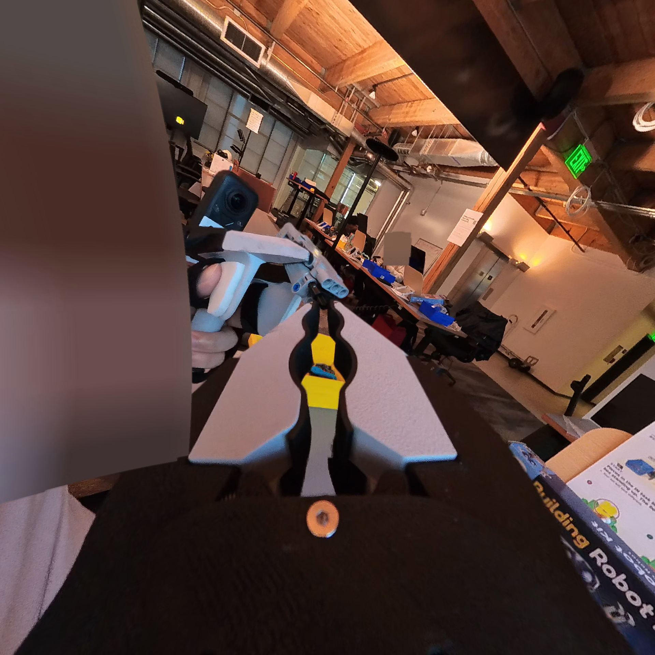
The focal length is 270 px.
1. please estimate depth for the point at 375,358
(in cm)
9.5 cm
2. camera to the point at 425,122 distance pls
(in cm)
474.7 cm
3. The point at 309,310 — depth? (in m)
0.122 m
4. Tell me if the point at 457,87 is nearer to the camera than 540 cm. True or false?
true
